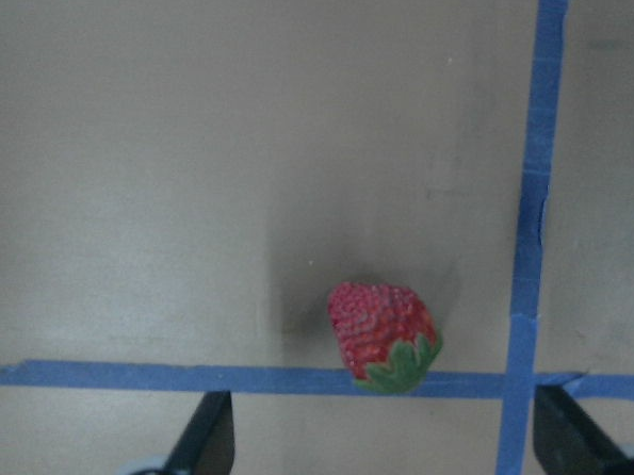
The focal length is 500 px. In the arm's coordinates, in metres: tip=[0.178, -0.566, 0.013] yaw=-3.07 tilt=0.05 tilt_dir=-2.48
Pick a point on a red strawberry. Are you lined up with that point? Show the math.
Red strawberry: at (387, 336)
Where the gripper would land: (375, 379)
Offset right in the picture ≈ 0.001 m
Offset up in the picture ≈ 0.025 m
Picture right, in the arm's axes = (cos(yaw), sin(yaw)) = (cos(-3.07), sin(-3.07)) = (-0.997, -0.072)
Picture up, in the arm's axes = (-sin(yaw), cos(yaw)) = (0.072, -0.997)
Move = offset right × picture right + offset up × picture up = 0.001 × (-0.997, -0.072) + 0.025 × (0.072, -0.997) = (0.001, -0.025) m
New position = tip + move = (0.178, -0.566) + (0.001, -0.025) = (0.179, -0.591) m
Distance to move = √(0.001² + (-0.025)²) = 0.025 m
Lined up (within 0.02 m)? 0.025 ≥ 0.02, so no
